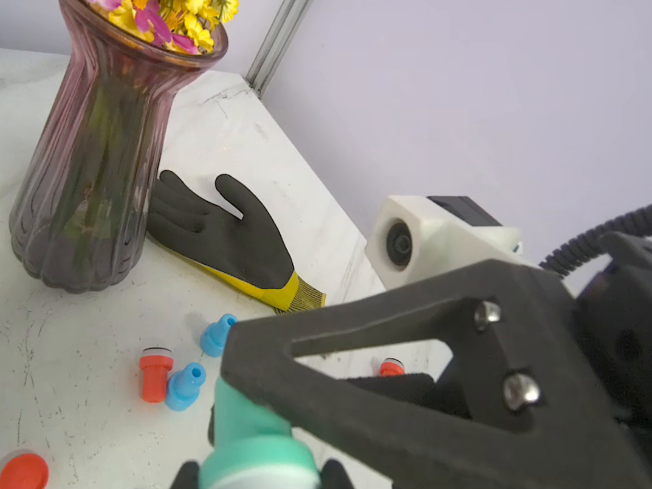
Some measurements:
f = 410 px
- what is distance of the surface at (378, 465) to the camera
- About 0.084 metres.
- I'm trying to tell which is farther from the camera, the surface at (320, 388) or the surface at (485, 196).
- The surface at (485, 196).
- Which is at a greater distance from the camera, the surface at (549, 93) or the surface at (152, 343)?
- The surface at (549, 93).
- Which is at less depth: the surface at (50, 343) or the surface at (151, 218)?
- The surface at (50, 343).
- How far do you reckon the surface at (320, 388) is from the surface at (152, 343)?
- About 0.284 metres.
